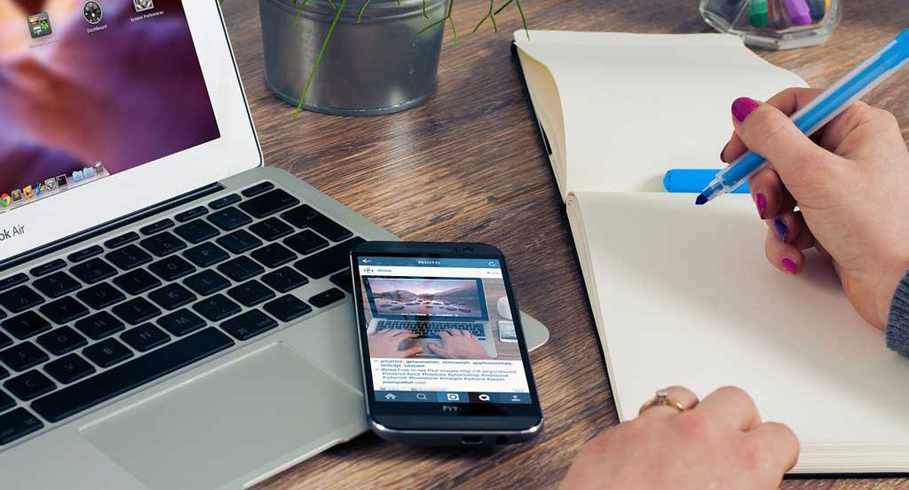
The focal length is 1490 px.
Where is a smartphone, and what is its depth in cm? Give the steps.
Location: (442, 345)
Edges: (392, 241), (487, 444)
Size in pixels = √((487 - 392)² + (444 - 241)²) = 224 px
Physical size ≈ 9.5 cm
Depth = focal length × physical size / size in pixels = 1490 × 9.5 / 224 = 63.2 cm
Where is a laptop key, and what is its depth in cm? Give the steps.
Location: (130, 375)
Edges: (38, 413), (227, 336)
Size in pixels = √((227 - 38)² + (413 - 336)²) = 204 px
Physical size ≈ 8.5 cm
Depth = focal length × physical size / size in pixels = 1490 × 8.5 / 204 = 62.1 cm
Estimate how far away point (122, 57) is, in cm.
70.8
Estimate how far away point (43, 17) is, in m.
0.680
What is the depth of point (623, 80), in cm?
89.8
